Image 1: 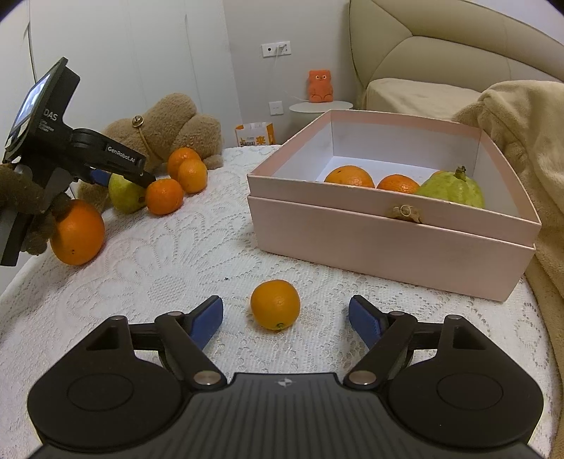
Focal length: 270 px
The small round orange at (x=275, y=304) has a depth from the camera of 0.15 m.
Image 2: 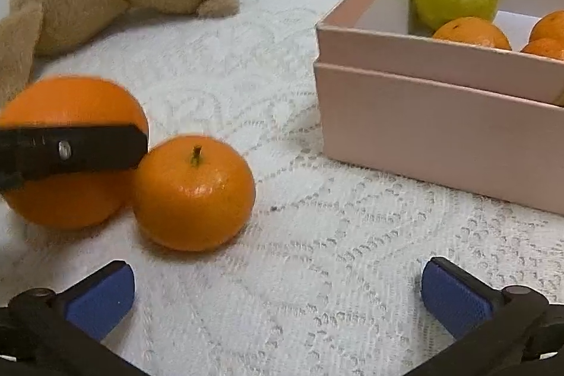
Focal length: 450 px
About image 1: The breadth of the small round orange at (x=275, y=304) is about 0.03 m.
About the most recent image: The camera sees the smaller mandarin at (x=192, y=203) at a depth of 0.16 m.
